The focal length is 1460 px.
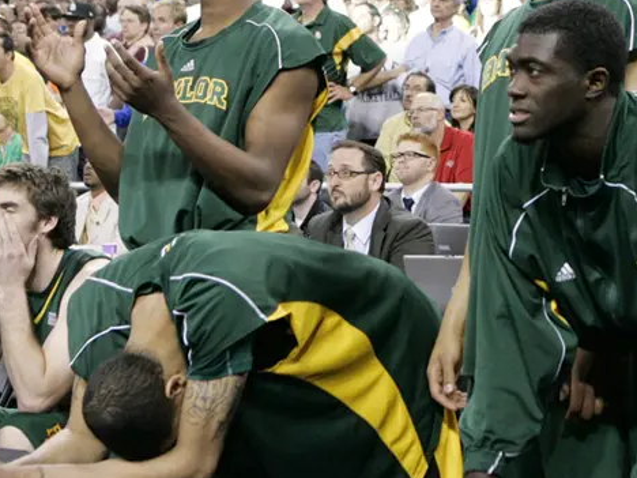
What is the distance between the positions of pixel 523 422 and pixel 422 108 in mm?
5166

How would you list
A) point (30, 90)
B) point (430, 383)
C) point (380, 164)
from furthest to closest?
1. point (30, 90)
2. point (380, 164)
3. point (430, 383)

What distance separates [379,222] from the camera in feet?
20.7

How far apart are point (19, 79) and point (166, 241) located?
613 centimetres

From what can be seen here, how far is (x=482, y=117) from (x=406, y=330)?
52cm

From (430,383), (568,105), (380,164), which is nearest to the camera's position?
(568,105)

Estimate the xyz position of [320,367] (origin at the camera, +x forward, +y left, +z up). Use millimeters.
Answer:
(3231, -4, -282)

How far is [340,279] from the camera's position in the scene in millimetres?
3198

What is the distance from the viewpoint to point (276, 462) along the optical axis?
133 inches

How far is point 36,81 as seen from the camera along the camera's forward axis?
899cm

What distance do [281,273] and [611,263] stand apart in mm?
671

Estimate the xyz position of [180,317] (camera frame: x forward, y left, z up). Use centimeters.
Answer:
(301, 28, -16)

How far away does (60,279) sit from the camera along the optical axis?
14.1 ft

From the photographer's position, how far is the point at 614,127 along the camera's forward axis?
2674mm

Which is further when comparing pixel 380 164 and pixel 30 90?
pixel 30 90

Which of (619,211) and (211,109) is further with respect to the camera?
(211,109)

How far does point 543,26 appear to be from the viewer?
104 inches

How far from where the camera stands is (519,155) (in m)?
2.82

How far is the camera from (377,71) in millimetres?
9172

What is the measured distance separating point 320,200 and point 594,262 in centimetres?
472

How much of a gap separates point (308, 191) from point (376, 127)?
234 cm

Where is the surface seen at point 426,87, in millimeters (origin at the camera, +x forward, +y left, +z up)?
(8583, -634, 886)
